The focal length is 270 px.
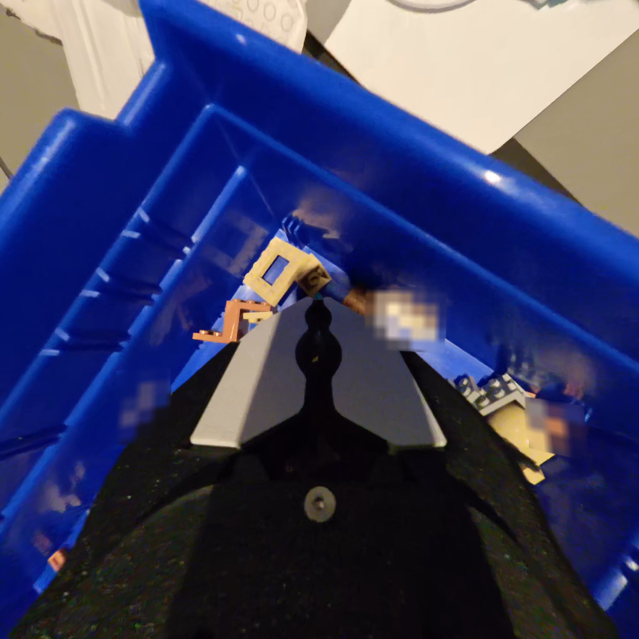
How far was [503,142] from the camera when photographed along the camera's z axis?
0.480ft

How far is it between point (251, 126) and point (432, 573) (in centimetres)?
11.3

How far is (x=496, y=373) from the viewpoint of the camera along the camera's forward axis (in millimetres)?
140

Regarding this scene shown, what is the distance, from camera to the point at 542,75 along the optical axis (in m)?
0.145

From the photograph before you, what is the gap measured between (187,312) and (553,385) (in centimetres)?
16.6

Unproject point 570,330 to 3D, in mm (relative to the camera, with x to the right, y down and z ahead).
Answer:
(68, 3, 73)

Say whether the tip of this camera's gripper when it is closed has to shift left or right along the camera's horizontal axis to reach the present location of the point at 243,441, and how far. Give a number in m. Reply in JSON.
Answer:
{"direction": "left", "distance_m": 0.018}

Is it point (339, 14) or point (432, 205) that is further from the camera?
point (339, 14)

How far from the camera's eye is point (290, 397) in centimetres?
7.5

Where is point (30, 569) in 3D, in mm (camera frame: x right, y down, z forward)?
(-159, 138, 148)

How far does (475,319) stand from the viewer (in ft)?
0.337

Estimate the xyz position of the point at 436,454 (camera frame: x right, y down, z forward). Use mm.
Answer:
(27, 31, 63)

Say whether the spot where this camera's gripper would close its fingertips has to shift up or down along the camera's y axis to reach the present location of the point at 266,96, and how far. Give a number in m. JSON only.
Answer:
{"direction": "up", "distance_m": 0.045}

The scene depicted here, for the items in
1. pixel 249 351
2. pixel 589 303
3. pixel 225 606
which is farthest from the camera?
pixel 249 351

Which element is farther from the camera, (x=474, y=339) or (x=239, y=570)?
(x=474, y=339)

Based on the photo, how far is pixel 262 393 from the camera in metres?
0.076

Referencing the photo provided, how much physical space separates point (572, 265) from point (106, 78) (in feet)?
0.714

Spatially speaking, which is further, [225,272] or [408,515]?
[225,272]

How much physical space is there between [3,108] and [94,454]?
0.795 ft

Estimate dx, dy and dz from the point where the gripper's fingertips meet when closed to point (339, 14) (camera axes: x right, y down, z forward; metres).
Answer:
(0.012, -0.171, 0.015)

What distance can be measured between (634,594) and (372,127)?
0.155 meters

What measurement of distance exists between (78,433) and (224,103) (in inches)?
5.65

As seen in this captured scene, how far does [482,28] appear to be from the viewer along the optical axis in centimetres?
15.0

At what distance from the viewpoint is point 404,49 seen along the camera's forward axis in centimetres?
15.4

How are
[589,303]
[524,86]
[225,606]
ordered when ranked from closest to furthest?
[225,606], [589,303], [524,86]

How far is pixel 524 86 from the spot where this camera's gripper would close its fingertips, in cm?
16.2

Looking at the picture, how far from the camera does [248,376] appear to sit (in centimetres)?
8.1
